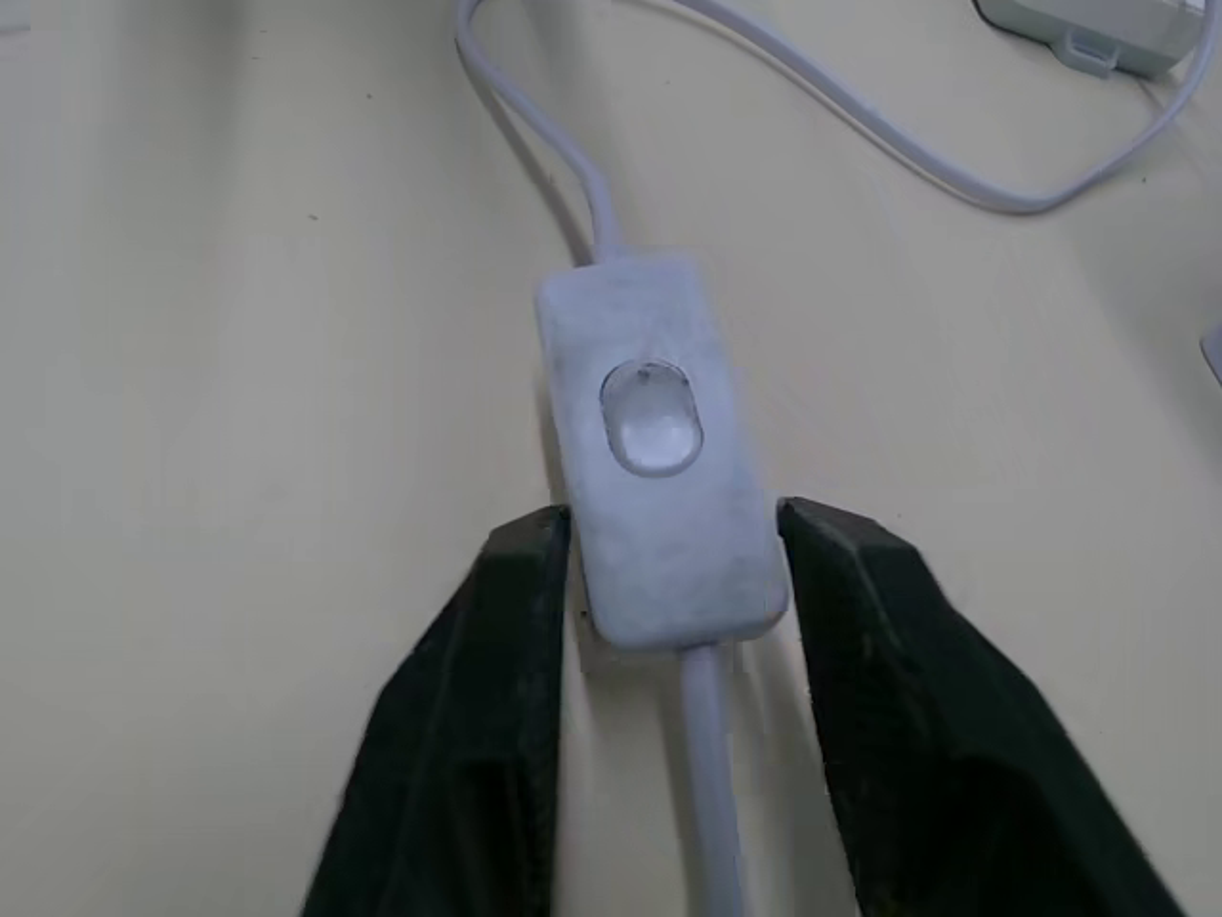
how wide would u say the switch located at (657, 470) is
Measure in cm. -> 1.2 cm
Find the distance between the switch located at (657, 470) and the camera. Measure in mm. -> 92 mm
